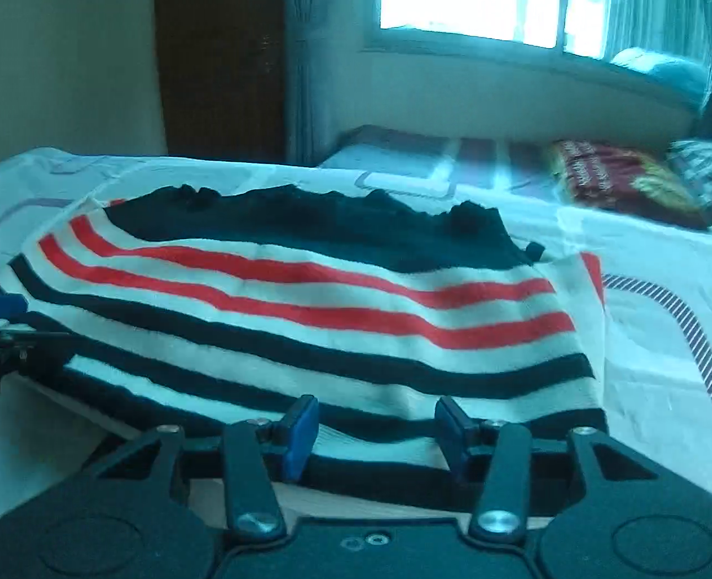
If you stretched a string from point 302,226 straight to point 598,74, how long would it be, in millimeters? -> 1773 millimeters.
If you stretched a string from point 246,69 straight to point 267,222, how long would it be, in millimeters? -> 1805 millimeters.
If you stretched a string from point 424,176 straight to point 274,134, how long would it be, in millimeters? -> 982 millimeters.
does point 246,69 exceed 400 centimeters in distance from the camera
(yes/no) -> No.
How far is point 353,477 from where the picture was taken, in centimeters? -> 13.3 centimeters.
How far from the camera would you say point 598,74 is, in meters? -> 1.394 meters.
